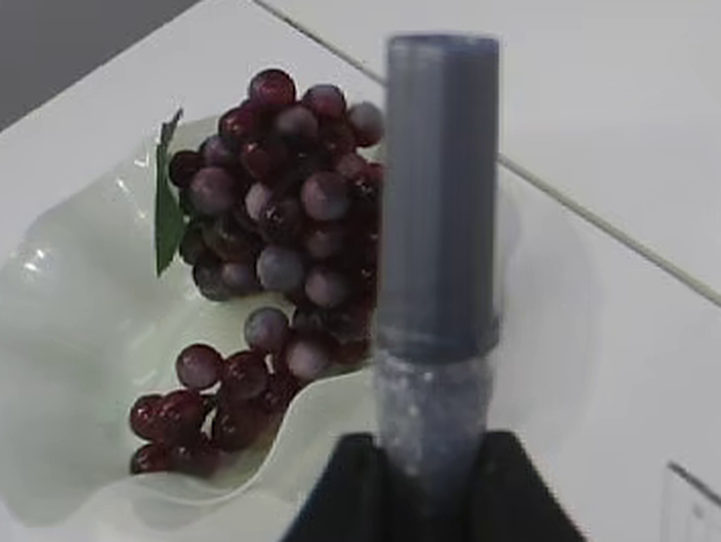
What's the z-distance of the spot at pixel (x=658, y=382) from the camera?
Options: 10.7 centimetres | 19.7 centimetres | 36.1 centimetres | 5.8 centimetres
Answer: 36.1 centimetres
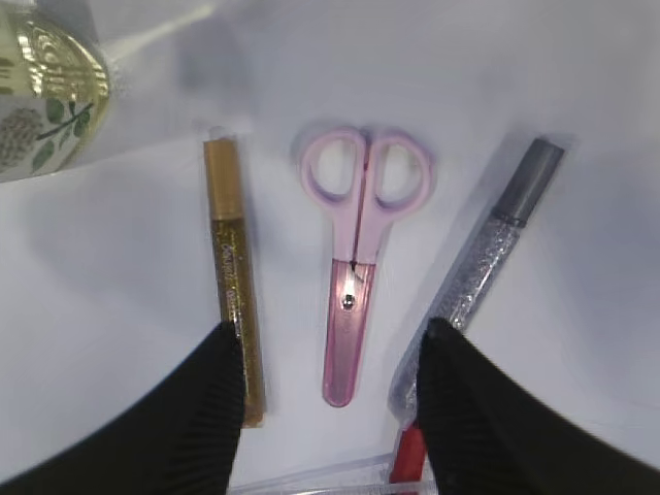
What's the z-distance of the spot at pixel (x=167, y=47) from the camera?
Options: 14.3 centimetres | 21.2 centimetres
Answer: 21.2 centimetres
